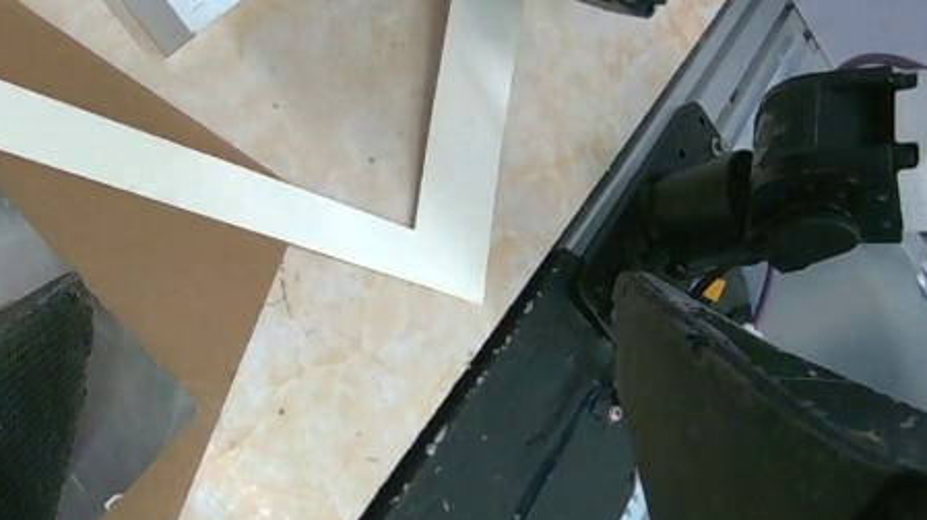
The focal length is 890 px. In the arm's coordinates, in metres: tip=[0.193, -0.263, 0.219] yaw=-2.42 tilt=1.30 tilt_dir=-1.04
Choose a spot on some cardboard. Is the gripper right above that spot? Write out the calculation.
Cardboard: pixel (141, 248)
Going straight down, the gripper lands at: (17, 414)
Offset right in the picture ≈ 0.038 m
Offset up in the picture ≈ 0.066 m
Picture right, in the arm's axes = (cos(yaw), sin(yaw)) = (cos(-2.42), sin(-2.42)) = (-0.751, -0.661)
Picture up, in the arm's axes = (-sin(yaw), cos(yaw)) = (0.661, -0.751)
Move = offset right * picture right + offset up * picture up = 0.038 * (-0.751, -0.661) + 0.066 * (0.661, -0.751) = (0.015, -0.075) m
Goal = tip + move = (0.193, -0.263) + (0.015, -0.075) = (0.208, -0.338) m
Length of the move = sqrt(0.015^2 + (-0.075)^2) = 0.076 m
Lined up (within 0.02 m)? 0.076 >= 0.02, so no
